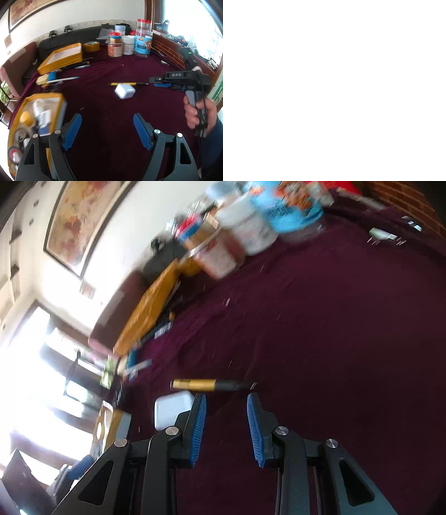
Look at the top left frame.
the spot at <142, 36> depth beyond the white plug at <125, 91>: 14.3 cm
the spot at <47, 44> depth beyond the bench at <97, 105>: 82.8 cm
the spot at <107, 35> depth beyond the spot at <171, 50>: 35.2 cm
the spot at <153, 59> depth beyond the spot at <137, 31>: 6.4 cm
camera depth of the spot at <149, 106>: 22.7 cm
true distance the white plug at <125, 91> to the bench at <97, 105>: 8.4 cm
